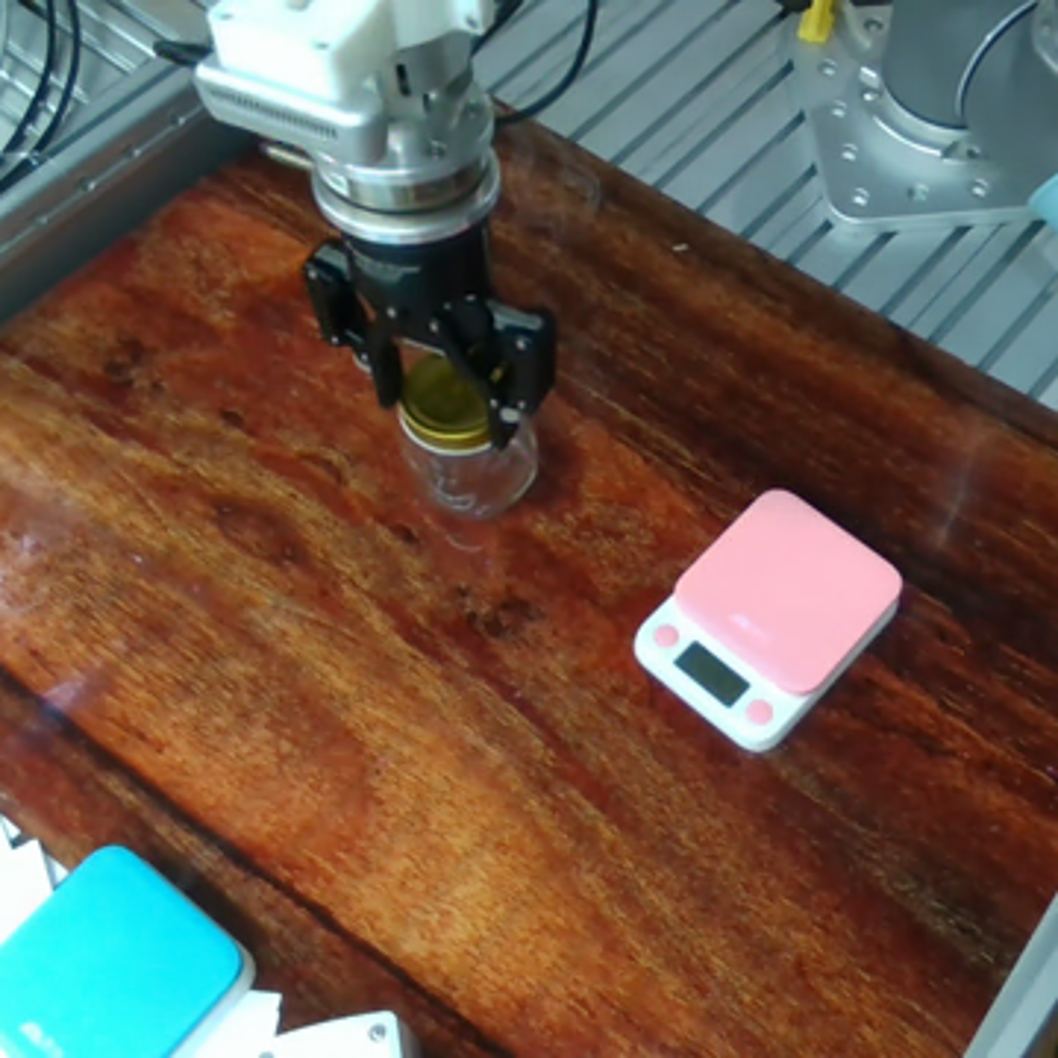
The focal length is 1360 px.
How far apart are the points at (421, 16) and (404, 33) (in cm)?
1.0
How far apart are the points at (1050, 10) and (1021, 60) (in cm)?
3.9
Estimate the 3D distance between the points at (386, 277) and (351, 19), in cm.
13.8
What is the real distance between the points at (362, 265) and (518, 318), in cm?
8.3
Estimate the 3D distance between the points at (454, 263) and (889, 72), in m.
0.474
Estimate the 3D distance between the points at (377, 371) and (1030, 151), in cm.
44.1
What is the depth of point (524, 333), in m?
0.693
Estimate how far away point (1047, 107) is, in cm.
84.8
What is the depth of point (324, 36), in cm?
56.6
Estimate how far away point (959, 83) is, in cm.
92.0
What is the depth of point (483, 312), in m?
0.696
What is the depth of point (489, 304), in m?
0.703
